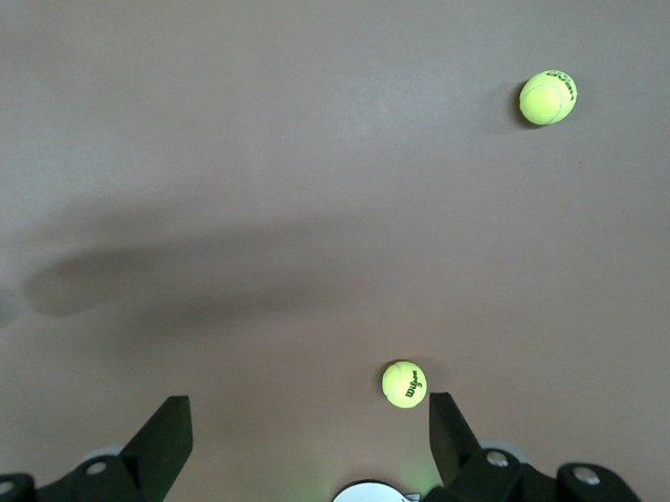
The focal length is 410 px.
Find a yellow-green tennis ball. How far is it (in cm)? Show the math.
Location: (548, 98)
Opposite edges: (530, 79), (566, 115)
Apparent size = sqrt((566 - 530)^2 + (115 - 79)^2) = 51 px
Physical size ≈ 6.6 cm
Distance = focal length * physical size / apparent size = 410 * 6.6 / 51 = 53.1 cm
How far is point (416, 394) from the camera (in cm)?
60.7
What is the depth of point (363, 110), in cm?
56.9
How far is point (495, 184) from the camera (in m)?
0.591
